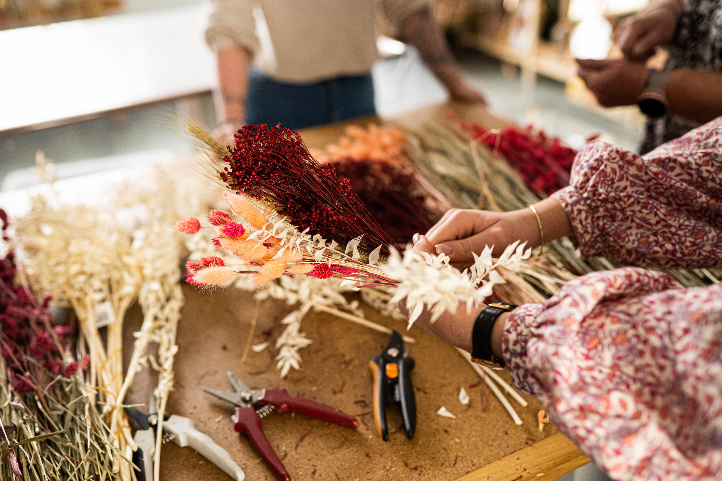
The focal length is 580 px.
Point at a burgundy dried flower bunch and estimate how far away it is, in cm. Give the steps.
Location: (299, 186)
Edges: (235, 143), (396, 245)
Span in pixels = sqrt((396 - 235)**2 + (245 - 143)**2) = 191 px
Physical span ~ 21.1 cm
Distance from the camera = focal length * physical span / span in pixels = 580 * 21.1 / 191 = 64.1 cm
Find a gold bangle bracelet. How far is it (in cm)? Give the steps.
Location: (540, 228)
Edges: (530, 204), (543, 252)
Span in pixels = sqrt((543 - 530)**2 + (252 - 204)**2) = 50 px
Physical span ~ 6.5 cm
Distance from the camera = focal length * physical span / span in pixels = 580 * 6.5 / 50 = 75.4 cm
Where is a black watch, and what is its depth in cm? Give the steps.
Location: (486, 334)
Edges: (481, 363), (494, 302)
Span in pixels = sqrt((494 - 481)**2 + (363 - 302)**2) = 62 px
Physical span ~ 6.6 cm
Distance from the camera = focal length * physical span / span in pixels = 580 * 6.6 / 62 = 61.7 cm
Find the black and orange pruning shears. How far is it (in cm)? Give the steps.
Location: (393, 384)
Edges: (387, 439), (394, 329)
Span in pixels = sqrt((394 - 387)**2 + (439 - 329)**2) = 110 px
Physical span ~ 14.6 cm
Distance from the camera = focal length * physical span / span in pixels = 580 * 14.6 / 110 = 77.0 cm
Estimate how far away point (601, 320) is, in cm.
51.8
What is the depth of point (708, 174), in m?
0.697
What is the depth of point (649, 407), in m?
0.495
